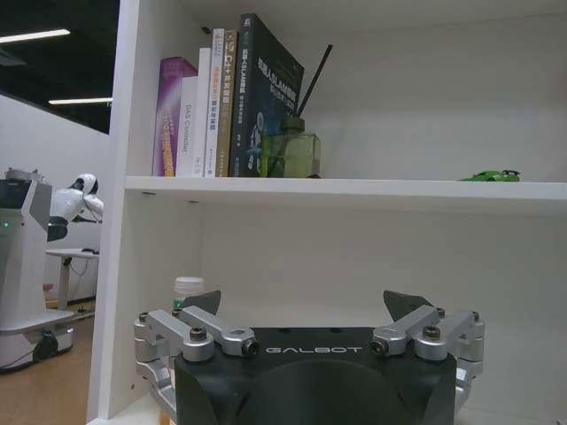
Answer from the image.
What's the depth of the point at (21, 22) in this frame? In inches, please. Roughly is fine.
180 in
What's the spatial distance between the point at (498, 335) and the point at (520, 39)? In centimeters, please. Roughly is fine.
50 cm
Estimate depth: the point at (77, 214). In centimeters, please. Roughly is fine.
285 cm
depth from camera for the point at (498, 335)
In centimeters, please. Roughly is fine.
57 cm
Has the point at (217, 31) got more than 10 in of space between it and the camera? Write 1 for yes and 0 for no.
1
